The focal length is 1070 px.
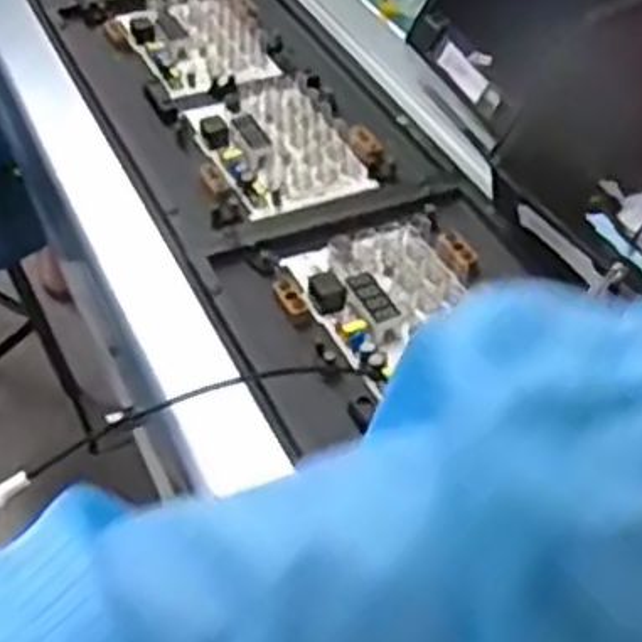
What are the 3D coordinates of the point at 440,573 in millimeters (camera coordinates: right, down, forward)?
(26, 56, 236)

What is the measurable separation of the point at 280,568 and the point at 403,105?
55.8cm

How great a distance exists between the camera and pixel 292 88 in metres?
0.78

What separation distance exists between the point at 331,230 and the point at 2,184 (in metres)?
0.53

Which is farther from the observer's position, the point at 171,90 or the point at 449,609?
the point at 171,90

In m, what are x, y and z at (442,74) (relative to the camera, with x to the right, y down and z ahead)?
(0.084, -0.170, 0.739)

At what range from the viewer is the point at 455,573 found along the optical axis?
9.22 inches

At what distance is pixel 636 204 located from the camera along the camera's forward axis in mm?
669

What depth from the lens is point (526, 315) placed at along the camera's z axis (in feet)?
0.80

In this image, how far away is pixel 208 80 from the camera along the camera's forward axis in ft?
2.63

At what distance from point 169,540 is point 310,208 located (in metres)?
0.44

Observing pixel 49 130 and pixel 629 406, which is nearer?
pixel 629 406

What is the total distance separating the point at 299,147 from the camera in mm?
730

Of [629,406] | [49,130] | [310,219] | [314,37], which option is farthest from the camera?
[49,130]

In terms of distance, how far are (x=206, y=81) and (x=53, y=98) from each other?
535 mm

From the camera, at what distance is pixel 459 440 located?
230 mm

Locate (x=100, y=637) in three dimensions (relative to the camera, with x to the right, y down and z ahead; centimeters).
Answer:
(-5.2, 7.5, 25.0)

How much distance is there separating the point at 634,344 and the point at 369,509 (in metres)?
0.07

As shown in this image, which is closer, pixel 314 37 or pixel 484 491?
pixel 484 491

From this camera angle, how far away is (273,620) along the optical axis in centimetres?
24.7

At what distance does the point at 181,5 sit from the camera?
2.861 ft

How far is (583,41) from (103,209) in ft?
2.85

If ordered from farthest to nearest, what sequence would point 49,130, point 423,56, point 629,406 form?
point 49,130 → point 423,56 → point 629,406
